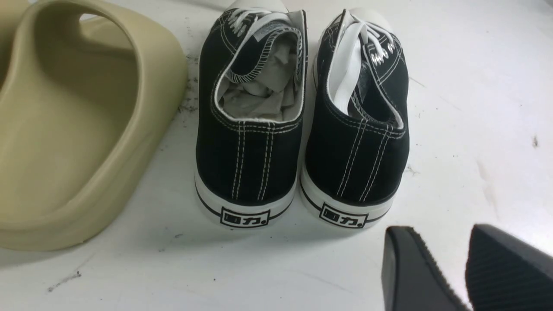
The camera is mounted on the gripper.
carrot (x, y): Carrot not visible
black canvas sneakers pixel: (248, 160)
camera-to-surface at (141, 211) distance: 10.1 inches
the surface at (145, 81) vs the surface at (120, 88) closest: The surface at (145, 81)
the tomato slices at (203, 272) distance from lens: Not in this picture
